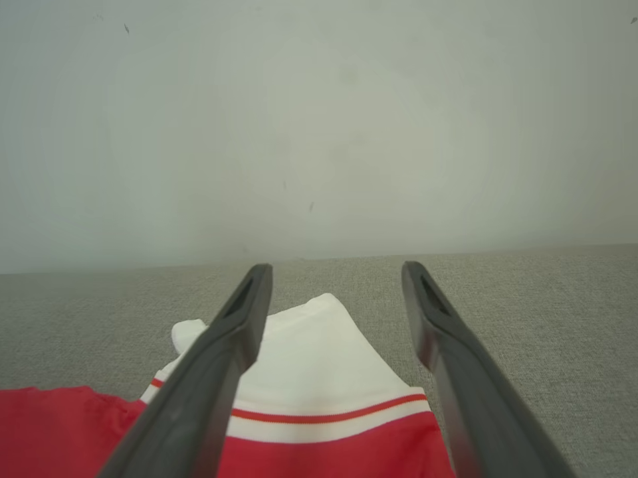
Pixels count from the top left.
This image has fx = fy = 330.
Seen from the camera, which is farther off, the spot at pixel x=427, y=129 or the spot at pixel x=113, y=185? spot at pixel x=113, y=185
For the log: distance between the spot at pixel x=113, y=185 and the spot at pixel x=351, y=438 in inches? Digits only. 18.1
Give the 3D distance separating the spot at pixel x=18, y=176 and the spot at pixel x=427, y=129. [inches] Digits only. 22.4
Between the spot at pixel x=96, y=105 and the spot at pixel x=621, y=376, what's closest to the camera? spot at pixel x=621, y=376
